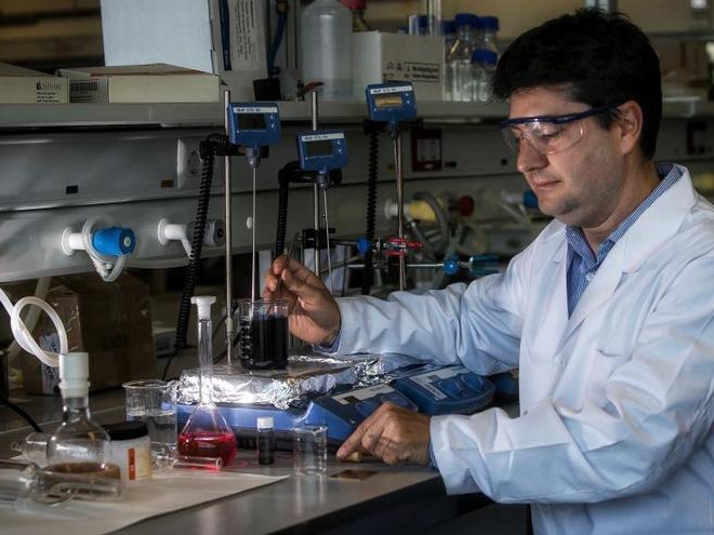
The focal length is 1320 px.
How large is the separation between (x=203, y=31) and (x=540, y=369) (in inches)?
35.4

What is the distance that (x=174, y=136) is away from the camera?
7.78 feet

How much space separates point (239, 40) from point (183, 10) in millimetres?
116

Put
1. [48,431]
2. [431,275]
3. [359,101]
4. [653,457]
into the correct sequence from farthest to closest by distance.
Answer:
1. [431,275]
2. [359,101]
3. [48,431]
4. [653,457]

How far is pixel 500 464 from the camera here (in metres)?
1.73

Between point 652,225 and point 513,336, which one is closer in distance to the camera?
point 652,225

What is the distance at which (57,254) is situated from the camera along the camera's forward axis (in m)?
2.21

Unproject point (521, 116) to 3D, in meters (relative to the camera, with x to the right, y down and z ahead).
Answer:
(0.24, -0.22, 1.88)

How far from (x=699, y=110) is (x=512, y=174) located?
77 cm

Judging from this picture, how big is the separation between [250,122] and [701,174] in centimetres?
230

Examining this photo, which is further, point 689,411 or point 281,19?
point 281,19

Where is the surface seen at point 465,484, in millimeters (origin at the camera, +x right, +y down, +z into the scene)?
(146, 292, 1770)

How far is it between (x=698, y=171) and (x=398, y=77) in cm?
169

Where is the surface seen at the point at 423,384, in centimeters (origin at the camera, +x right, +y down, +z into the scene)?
(11, 19, 212)

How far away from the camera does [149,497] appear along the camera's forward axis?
172cm

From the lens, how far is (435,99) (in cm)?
285

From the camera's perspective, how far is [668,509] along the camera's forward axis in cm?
185

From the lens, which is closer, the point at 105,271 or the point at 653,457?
the point at 653,457

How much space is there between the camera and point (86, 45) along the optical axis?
5847mm

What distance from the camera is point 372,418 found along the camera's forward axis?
1.83 meters

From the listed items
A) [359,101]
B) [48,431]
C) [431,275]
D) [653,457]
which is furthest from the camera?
[431,275]

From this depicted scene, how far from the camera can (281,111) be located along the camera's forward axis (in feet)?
7.75

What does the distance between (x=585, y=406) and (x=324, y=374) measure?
0.43 metres
